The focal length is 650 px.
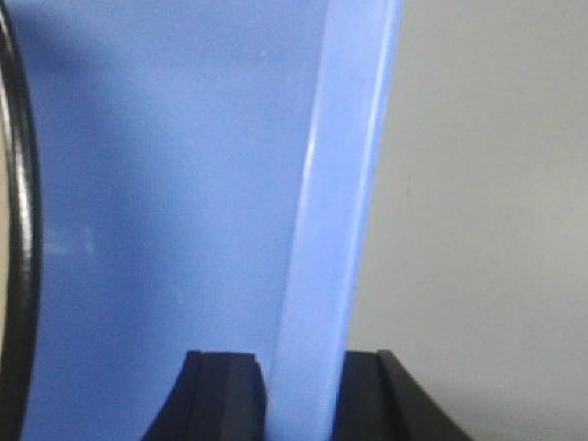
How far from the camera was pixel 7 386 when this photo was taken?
0.10 meters

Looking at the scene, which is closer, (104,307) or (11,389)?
(11,389)

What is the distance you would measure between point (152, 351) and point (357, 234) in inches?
3.53

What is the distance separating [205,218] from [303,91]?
0.04m

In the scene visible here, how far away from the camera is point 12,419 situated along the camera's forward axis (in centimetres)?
10.1

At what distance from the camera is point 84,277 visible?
18.5 centimetres

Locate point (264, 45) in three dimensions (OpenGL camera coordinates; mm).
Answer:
(-8, 45, -168)

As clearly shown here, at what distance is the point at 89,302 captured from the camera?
0.18 metres

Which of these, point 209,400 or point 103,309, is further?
point 103,309

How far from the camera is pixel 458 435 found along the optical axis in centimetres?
8.4

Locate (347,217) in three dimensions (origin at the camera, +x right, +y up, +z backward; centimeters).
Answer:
(0.9, 0.1, -10.5)

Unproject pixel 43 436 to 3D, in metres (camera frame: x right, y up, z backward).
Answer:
(-0.069, -0.060, -0.179)

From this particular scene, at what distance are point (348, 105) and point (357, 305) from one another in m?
0.23

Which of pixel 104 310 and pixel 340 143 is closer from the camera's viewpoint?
pixel 340 143

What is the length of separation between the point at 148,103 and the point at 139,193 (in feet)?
0.08

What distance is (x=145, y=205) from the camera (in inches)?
7.15

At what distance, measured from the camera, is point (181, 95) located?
174mm

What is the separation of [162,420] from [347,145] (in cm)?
5.2

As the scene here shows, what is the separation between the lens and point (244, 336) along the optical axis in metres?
0.16

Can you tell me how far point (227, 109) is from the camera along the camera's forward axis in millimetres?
169

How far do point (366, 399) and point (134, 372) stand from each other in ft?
0.32
